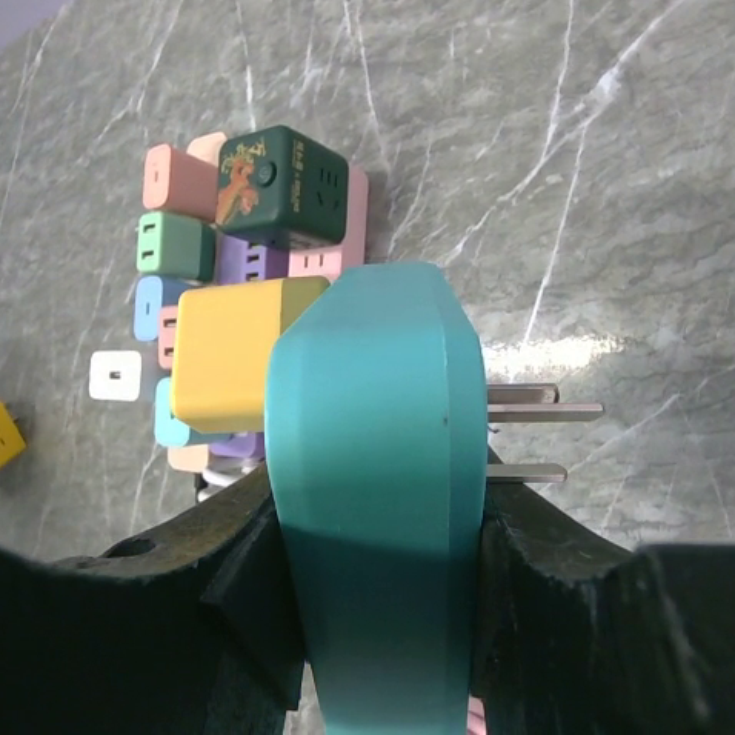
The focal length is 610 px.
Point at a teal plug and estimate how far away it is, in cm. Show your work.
Location: (374, 405)
Opposite edges: (274, 498), (483, 498)
Size in the image = 483 - 274 = 209 px
Actual size ≈ 3.0 cm
Distance from the camera = focal length * actual size / size in the image = 610 * 3.0 / 209 = 8.8 cm
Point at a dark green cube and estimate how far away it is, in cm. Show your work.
Location: (282, 182)
Opposite edges: (218, 183), (347, 191)
Size in the image = sqrt((347 - 218)^2 + (191 - 183)^2) = 129 px
Actual size ≈ 7.5 cm
Distance from the camera = focal length * actual size / size in the image = 610 * 7.5 / 129 = 35.5 cm
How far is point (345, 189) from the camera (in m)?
0.367
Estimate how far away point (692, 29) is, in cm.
30.0
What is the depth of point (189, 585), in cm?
6.1
